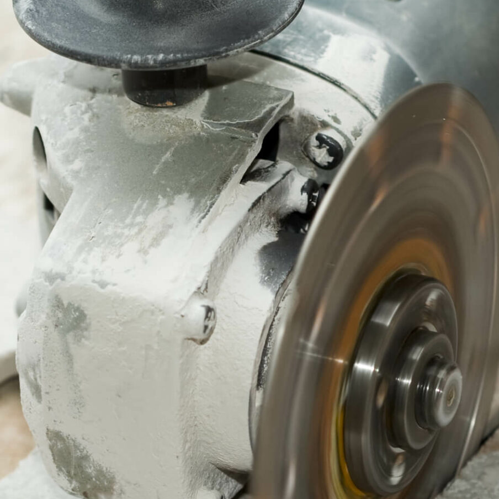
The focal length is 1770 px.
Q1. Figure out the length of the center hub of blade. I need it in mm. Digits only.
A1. 44

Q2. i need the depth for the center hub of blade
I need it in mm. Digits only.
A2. 347

